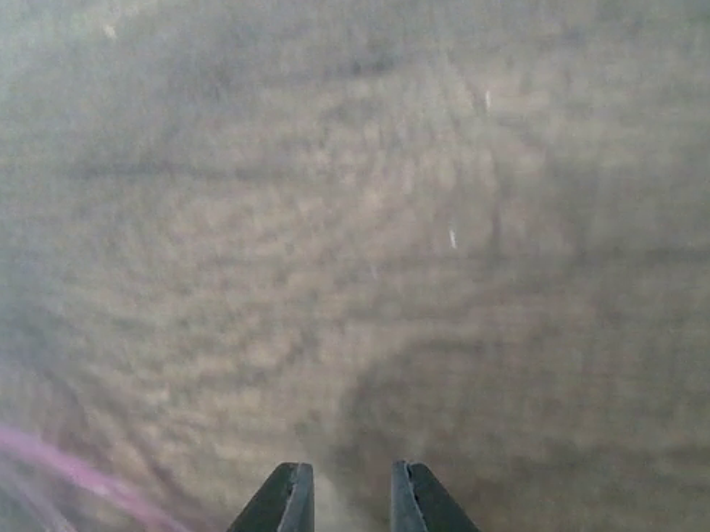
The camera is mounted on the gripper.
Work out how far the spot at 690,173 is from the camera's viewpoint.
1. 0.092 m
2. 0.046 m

1.

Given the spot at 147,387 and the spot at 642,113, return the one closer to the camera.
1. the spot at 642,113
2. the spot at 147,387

1.

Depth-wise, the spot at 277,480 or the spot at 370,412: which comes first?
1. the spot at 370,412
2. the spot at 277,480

2.

